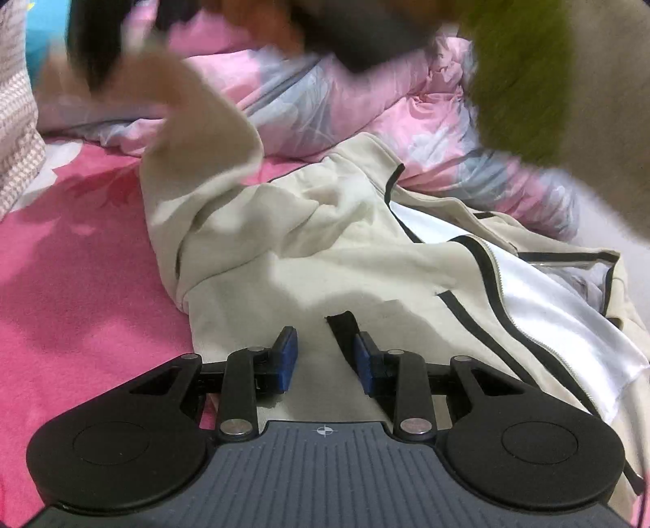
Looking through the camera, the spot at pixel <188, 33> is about 29.2 cm away.
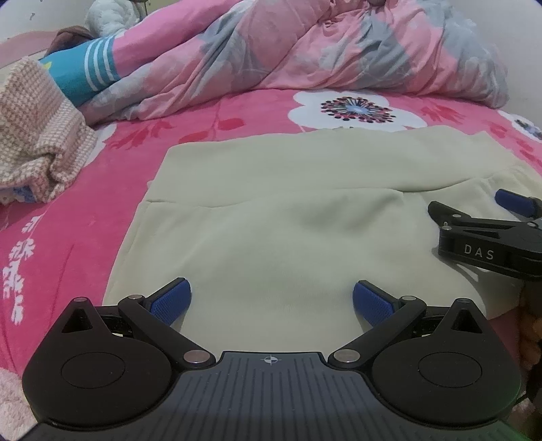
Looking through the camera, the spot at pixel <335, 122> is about 36.7 cm away.
